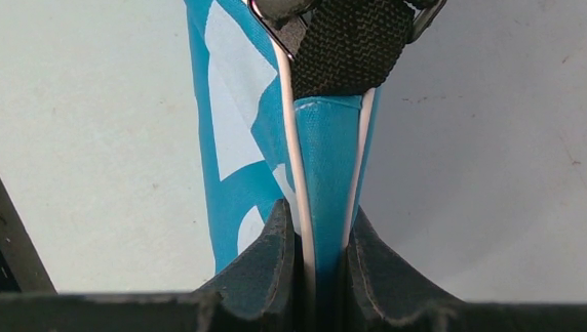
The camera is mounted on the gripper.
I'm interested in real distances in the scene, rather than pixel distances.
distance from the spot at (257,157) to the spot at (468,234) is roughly 233 mm
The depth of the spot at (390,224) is 332 mm.
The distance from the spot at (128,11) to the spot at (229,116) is 192 mm.
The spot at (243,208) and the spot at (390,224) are 182 mm apart.
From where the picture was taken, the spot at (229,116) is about 185 mm away.
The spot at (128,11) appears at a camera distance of 327 mm.
